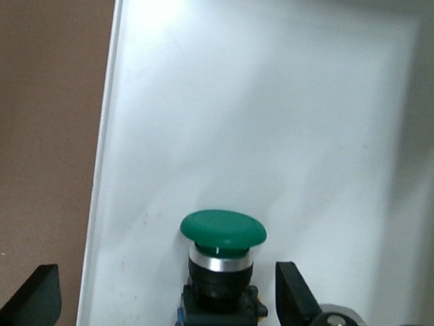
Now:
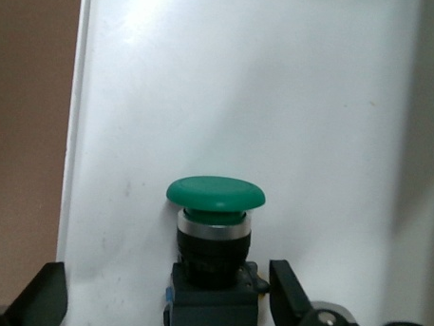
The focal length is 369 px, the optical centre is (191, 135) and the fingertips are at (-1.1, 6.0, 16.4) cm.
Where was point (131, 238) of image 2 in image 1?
[147, 262]
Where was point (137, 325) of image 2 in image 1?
out of view
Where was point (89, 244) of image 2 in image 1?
[110, 266]
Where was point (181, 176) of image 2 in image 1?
[193, 210]
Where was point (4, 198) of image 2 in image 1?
[26, 212]
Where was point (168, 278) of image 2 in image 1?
[179, 298]
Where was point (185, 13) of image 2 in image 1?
[199, 62]
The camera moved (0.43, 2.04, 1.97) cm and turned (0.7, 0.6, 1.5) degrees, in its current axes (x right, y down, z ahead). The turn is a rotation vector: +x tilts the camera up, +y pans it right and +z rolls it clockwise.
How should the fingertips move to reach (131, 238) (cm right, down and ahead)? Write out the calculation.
Match in image 1: (147, 262)
Lens distortion: small
Corrected for the turn = (147, 262) rotated by (-0.7, -0.6, -1.5) degrees = (146, 268)
Disparity in y = 268 - 238 = 30 px
Pixels from centre = 268 - 135 = 133 px
Depth = (focal length × move down - pixels from centre × move ahead) / disparity = (369 × 2.04 - 133 × 1.97) / 30 = (752.76 - 262.01) / 30 = 490.75 / 30 = 16.4 cm
Right of the camera = (x - centre x) × depth / focal length = (131 - 191) × 16.4 / 369 = -2.7 cm
Down from the camera = (y - centre y) × depth / focal length = (238 - 135) × 16.4 / 369 = 4.6 cm
Offset = (right, down, depth) - fingertips = (-2.7, 4.6, 16.4) - (-1.1, 6.0, 16.4) = (-1.6, -1.4, 0.0) cm
Is that point where the fingertips would close? maybe
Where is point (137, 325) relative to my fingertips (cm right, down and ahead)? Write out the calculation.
Match in image 1: out of view, so can't triangulate
Depth by eye ≈ 16.3 cm
Right of the camera = (x - centre x) × depth / focal length = (137 - 191) × 16.3 / 369 = -2.4 cm
Down from the camera = (y - centre y) × depth / focal length = (325 - 135) × 16.3 / 369 = 8.4 cm
Offset = (right, down, depth) - fingertips = (-2.4, 8.4, 16.3) - (-1.1, 6.0, 16.4) = (-1.3, 2.4, -0.1) cm
Is that point where the fingertips would close? no
